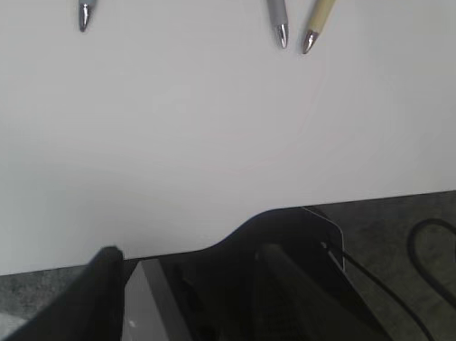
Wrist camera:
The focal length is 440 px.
<question>how much to move the arm left or right and up or down so it lines up with the grey pen @ (278,2)
[metres] Roughly is fine.</question>
<answer>0.06 m right, 0.06 m up.</answer>
<question>Along the line the hand is pointing, how far ahead of the fingertips does the grey pen @ (278,2) lie, in metres? Roughly is fine.</question>
<answer>0.23 m.</answer>
